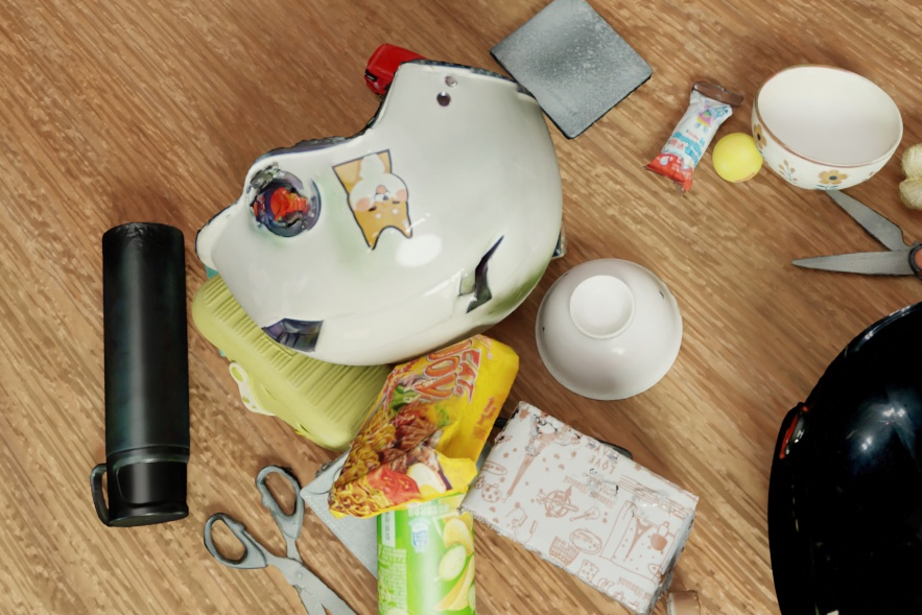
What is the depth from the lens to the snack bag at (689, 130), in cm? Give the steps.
Edge pixels: (722, 86), (667, 177)
Real span parallel to the image plane ≈ 8.9 cm
Apparent span = √((722 − 667)² + (177 − 86)²) = 106 px
Focal length ≈ 960 px
Distance = focal length × real span / apparent span = 960 × 8.9 / 106 = 80.6 cm
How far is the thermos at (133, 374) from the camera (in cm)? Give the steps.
Edge pixels: (146, 222), (135, 526)
Real span parallel to the image plane ≈ 25.2 cm
Apparent span = √((146 − 135)² + (526 − 222)²) = 304 px
Distance = focal length × real span / apparent span = 960 × 25.2 / 304 = 79.6 cm
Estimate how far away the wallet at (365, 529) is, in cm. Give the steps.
Edge pixels: (491, 442), (367, 570)
Real span parallel to the image plane ≈ 13.3 cm
Apparent span = √((491 − 367)² + (570 − 442)²) = 178 px
Distance = focal length × real span / apparent span = 960 × 13.3 / 178 = 71.7 cm
